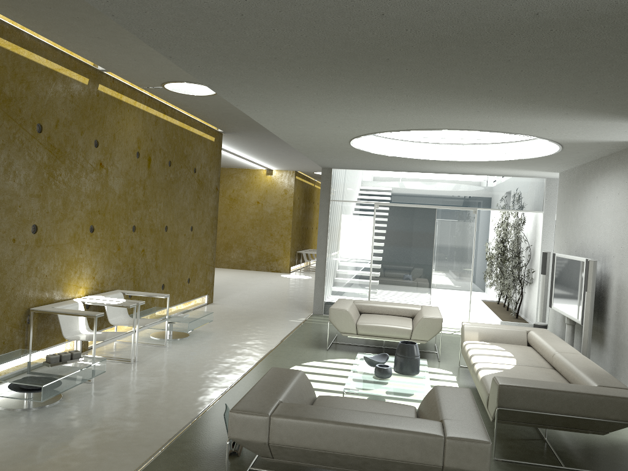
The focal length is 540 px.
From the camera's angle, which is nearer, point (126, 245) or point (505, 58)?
point (505, 58)

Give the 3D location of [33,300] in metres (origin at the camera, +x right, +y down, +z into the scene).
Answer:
(-2.82, 0.66, 5.46)

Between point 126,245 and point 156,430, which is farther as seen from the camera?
point 126,245

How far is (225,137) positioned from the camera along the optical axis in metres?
11.0

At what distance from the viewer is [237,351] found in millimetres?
6896

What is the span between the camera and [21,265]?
525 centimetres

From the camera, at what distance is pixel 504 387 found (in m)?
4.04

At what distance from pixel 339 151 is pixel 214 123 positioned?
2.93 metres

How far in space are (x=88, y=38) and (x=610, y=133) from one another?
16.5ft

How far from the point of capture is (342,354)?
7.05 m

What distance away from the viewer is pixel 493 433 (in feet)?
15.1

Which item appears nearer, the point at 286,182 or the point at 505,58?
the point at 505,58

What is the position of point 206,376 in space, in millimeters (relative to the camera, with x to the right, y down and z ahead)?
(-1125, 1486, 5716)

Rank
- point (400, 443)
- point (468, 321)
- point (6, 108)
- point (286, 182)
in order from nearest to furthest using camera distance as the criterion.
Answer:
point (400, 443)
point (6, 108)
point (468, 321)
point (286, 182)

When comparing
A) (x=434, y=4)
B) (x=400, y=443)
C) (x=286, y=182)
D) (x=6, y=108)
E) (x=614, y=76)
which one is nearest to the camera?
(x=434, y=4)

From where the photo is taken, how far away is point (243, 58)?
3454 mm

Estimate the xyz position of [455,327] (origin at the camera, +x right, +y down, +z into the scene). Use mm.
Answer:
(2487, 1617, 9526)

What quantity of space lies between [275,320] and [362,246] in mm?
2096

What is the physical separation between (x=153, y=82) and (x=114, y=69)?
585 mm

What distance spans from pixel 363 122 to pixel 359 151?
2101mm

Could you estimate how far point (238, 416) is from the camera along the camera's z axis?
10.3 ft

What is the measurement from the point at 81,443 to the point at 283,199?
45.2ft

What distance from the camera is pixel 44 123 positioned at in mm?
5449
